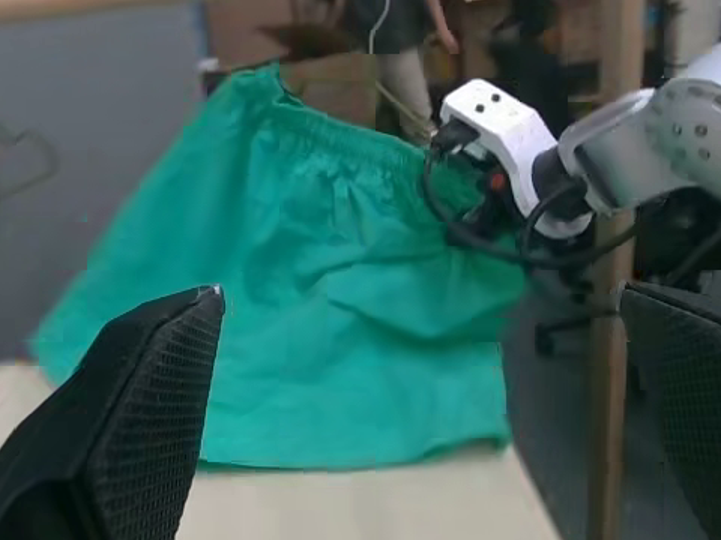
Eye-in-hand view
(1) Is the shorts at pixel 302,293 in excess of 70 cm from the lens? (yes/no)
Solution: no
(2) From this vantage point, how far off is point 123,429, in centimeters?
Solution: About 6.6 cm.
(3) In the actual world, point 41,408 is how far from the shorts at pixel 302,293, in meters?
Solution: It's about 0.402 m.
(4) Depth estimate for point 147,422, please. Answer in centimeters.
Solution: Somewhere near 7.2 cm.
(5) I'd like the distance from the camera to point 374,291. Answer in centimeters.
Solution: I'd estimate 44.6 cm.
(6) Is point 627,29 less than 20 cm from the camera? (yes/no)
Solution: no
